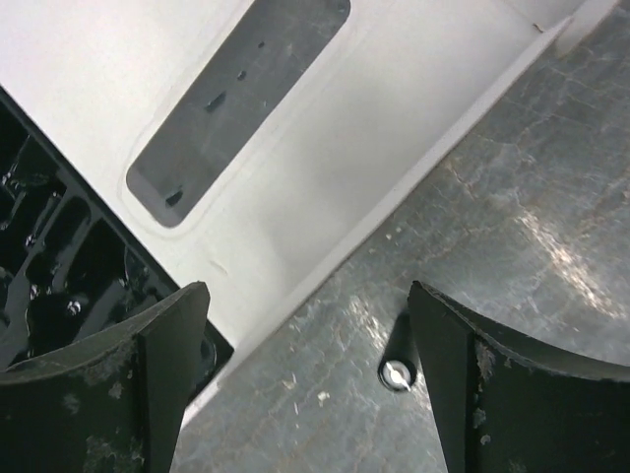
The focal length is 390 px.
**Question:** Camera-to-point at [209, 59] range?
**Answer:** Close to 0.199 m.

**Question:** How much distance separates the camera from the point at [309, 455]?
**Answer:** Looks like 0.268 m.

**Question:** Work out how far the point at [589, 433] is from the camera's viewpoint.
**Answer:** 0.057 m from the camera.

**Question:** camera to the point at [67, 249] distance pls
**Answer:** It's roughly 0.250 m from the lens.

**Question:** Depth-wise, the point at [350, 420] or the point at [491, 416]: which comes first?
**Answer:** The point at [491, 416] is nearer the lens.

